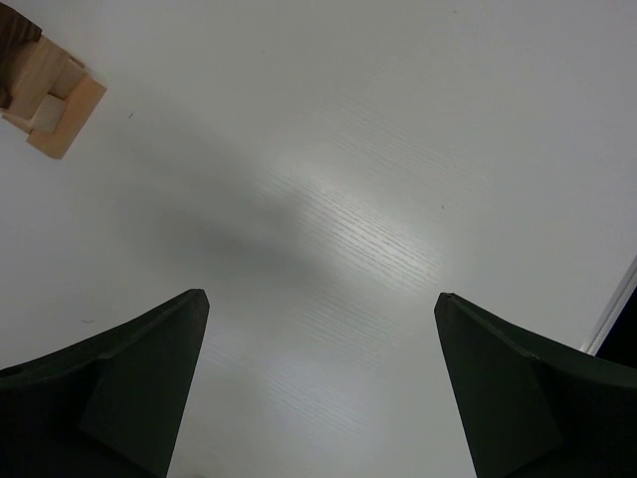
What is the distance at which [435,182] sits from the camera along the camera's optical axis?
0.366 metres

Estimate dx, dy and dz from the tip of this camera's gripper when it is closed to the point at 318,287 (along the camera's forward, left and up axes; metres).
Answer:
(0.218, 0.004, -0.019)

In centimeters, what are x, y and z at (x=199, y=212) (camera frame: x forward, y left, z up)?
(35.1, 11.3, 2.8)

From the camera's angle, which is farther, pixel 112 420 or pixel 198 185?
pixel 198 185

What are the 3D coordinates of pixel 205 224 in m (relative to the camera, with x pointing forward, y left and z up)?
(0.353, 0.108, 0.018)

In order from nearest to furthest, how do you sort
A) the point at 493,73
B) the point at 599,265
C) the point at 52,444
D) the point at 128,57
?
the point at 52,444, the point at 128,57, the point at 493,73, the point at 599,265

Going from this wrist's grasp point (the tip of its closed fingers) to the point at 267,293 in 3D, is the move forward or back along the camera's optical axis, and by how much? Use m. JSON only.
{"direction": "forward", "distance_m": 0.215}

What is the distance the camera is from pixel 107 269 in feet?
1.148

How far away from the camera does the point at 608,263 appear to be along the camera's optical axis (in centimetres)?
38.8

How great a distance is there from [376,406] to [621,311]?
10.56 inches

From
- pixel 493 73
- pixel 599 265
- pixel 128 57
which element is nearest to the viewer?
pixel 128 57

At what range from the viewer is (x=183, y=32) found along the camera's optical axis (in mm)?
335

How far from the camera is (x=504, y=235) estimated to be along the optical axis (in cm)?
37.7

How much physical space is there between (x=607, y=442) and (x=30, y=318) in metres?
0.425

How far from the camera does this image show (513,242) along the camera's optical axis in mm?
378

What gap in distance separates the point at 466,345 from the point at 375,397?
0.292m

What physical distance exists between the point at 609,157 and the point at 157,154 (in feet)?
1.398

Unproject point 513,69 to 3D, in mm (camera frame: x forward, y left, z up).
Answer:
(361, -174, 163)

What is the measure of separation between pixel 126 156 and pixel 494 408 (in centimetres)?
34.7

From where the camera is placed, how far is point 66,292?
0.349m

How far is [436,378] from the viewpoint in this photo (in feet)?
1.268

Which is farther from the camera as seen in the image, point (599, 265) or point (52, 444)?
point (599, 265)

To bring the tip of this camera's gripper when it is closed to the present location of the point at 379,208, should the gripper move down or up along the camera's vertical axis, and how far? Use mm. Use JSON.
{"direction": "up", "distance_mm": 54}

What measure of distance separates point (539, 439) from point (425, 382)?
329mm

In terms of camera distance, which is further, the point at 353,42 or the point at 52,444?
the point at 353,42

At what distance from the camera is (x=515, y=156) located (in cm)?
37.0

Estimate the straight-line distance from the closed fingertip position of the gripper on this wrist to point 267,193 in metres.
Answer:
0.222
